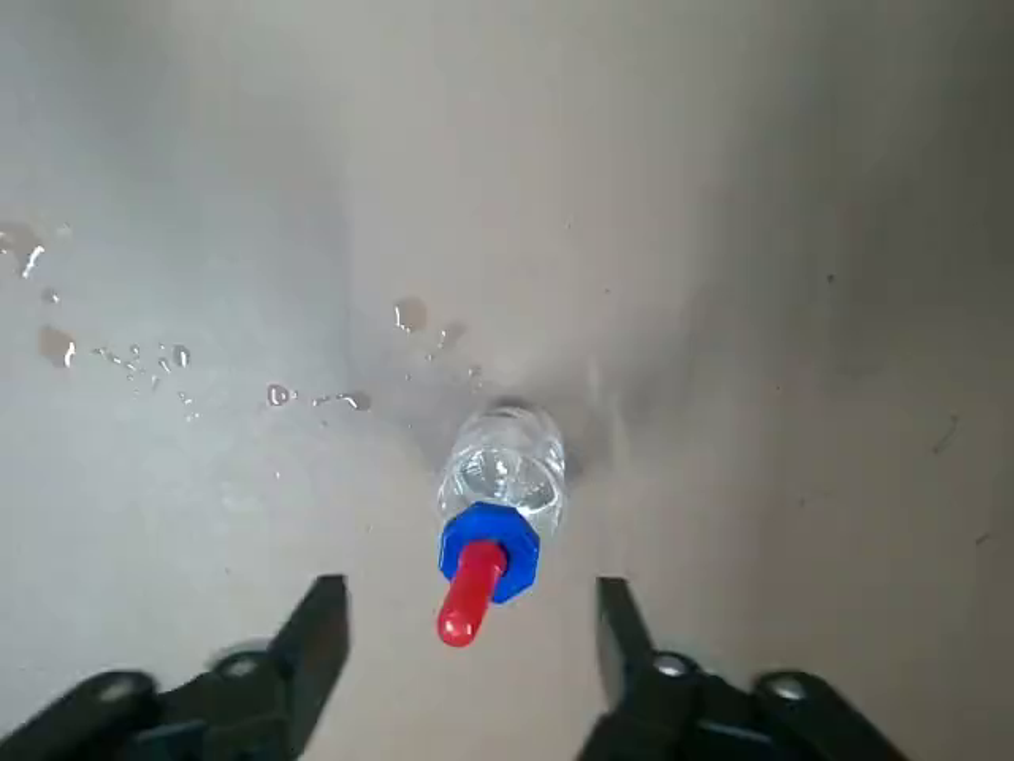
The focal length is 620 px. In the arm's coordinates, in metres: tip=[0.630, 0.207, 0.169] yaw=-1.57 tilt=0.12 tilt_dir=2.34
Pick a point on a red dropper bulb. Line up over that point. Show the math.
Red dropper bulb: pixel (484, 562)
Going straight down, the gripper lands at: (501, 502)
Error right in the image ≈ -0.003 m
Error up in the image ≈ -0.012 m
Image right, in the arm's axes = (cos(yaw), sin(yaw)) = (cos(-1.57), sin(-1.57)) = (0.001, -1.000)
Image up, in the arm's axes = (-sin(yaw), cos(yaw)) = (1.000, 0.001)
Move = error right × image right + error up × image up = -0.003 × (0.001, -1.000) + (-0.012) × (1.000, 0.001) = (-0.012, 0.003) m
New position = tip + move = (0.630, 0.207) + (-0.012, 0.003) = (0.618, 0.210) m
Distance to move = √((-0.012)² + 0.003²) = 0.012 m
Lined up before moving (within 0.02 m)? 0.012 < 0.02, so yes
